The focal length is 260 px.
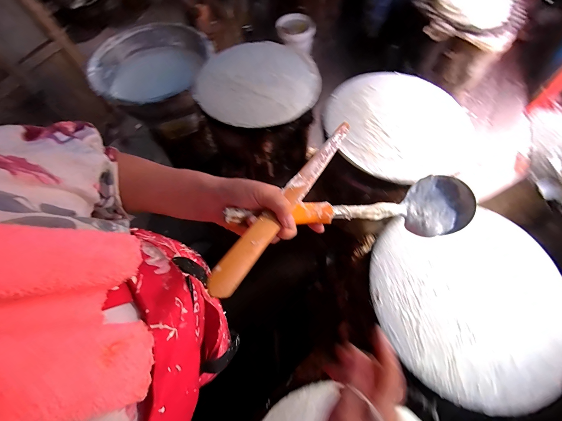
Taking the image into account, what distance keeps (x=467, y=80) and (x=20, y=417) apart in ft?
6.912

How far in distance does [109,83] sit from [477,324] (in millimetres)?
1620

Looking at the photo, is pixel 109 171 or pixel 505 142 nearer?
pixel 109 171

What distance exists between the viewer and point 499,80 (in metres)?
2.058

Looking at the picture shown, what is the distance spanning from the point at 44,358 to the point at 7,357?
0.047ft

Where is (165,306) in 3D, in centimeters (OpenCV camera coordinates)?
(-11.9, 9.9, 26.5)

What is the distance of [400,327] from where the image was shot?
0.485m

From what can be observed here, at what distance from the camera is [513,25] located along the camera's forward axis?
1.281 meters

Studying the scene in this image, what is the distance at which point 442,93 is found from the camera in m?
0.806

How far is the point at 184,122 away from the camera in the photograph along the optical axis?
1.167m

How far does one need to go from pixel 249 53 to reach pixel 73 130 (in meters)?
0.717

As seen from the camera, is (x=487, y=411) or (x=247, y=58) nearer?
(x=487, y=411)

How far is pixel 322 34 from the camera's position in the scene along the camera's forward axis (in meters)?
2.161

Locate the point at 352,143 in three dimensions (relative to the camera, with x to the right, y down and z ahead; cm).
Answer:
(18.3, -17.1, 65.3)

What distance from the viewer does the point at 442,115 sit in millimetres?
825

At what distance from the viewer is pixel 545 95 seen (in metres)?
1.758

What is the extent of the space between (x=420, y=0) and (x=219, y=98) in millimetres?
1357

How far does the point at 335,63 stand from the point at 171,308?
2.552m

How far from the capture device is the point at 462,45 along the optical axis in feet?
4.555

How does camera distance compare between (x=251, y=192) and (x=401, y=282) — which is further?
(x=401, y=282)

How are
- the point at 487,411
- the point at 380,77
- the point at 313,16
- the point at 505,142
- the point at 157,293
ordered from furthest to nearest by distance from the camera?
the point at 313,16 → the point at 505,142 → the point at 380,77 → the point at 487,411 → the point at 157,293

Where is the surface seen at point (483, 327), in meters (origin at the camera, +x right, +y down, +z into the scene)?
(0.377, 0.218, 0.480)

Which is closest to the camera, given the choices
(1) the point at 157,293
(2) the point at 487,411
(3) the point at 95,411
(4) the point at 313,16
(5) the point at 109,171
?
(3) the point at 95,411
